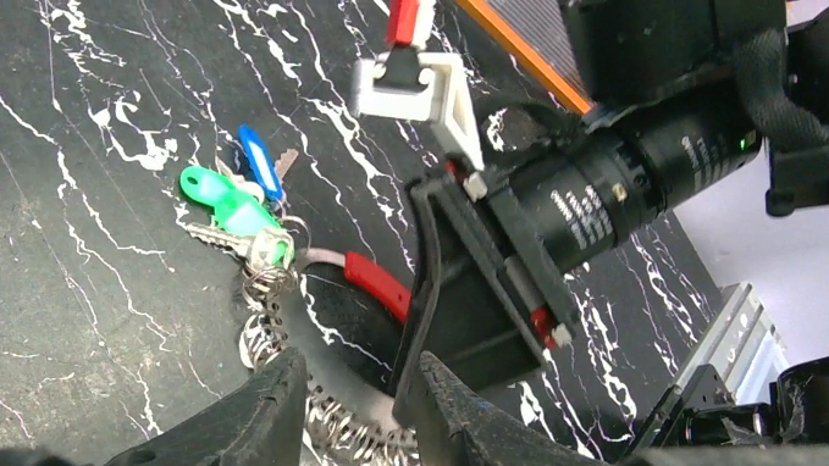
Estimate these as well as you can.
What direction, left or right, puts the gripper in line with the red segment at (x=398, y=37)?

right

